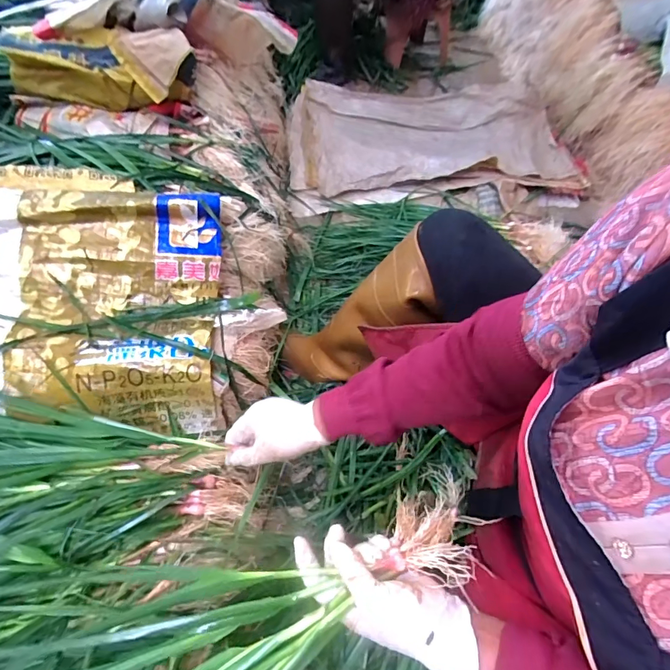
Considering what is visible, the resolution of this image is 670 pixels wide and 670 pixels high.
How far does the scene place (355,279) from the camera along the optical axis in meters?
0.980

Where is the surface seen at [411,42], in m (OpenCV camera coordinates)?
(0.328, -1.250, 1.756)

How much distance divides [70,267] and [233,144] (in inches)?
16.56

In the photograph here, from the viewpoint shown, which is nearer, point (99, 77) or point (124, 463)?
point (124, 463)

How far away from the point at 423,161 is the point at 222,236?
0.751 meters

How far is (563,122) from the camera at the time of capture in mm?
1350

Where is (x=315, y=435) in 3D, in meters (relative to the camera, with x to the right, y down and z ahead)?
(-0.022, 0.116, 0.471)

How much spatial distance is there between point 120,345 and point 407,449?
0.450 metres

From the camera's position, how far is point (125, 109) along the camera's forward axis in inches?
32.61

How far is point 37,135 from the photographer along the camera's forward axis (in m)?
0.789

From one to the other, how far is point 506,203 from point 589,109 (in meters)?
0.388

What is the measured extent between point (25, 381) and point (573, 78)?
5.333 feet

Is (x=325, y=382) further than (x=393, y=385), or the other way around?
(x=325, y=382)

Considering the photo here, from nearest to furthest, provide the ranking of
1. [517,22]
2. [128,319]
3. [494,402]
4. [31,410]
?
[494,402] → [31,410] → [128,319] → [517,22]

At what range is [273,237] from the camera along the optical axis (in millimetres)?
757

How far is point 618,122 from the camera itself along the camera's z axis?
1.096 m

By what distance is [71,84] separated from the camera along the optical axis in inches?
30.79

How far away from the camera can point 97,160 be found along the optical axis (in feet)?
2.220

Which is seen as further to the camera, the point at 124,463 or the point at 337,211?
the point at 337,211

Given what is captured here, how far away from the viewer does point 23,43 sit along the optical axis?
74.7 cm

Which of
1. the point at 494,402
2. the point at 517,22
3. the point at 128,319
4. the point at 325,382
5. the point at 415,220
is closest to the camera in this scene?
the point at 494,402

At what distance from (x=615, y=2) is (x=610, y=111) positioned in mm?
385

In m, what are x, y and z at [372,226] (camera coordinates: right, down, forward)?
(0.092, -0.263, 0.996)
